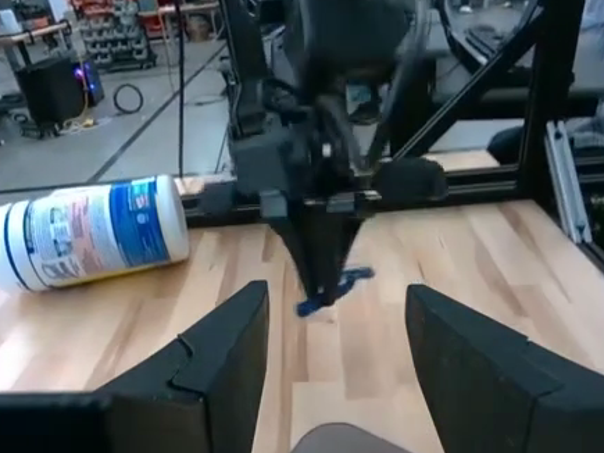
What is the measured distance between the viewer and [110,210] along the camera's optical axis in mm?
494

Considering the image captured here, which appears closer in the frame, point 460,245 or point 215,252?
point 460,245

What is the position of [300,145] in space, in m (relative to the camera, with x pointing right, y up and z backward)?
(-0.001, 0.051, -0.282)

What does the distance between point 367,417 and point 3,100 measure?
478.7 centimetres

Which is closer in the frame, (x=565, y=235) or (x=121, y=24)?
(x=565, y=235)

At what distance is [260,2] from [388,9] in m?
0.09

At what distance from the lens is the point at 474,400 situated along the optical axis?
2.91 inches

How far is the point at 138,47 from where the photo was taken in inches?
204.35

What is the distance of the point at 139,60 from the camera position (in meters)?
5.24

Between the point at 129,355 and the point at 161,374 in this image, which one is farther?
the point at 129,355

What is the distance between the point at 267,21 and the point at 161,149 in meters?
3.19

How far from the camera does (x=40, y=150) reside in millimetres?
3545

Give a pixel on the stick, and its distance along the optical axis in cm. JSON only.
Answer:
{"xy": [338, 286], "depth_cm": 34.9}

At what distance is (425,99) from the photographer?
34.61 inches

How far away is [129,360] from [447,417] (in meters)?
0.40

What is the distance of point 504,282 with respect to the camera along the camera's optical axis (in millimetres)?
466

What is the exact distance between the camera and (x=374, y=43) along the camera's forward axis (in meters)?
0.26

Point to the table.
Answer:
(277, 271)

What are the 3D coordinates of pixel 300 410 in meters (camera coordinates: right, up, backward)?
(-0.001, -0.147, -0.360)
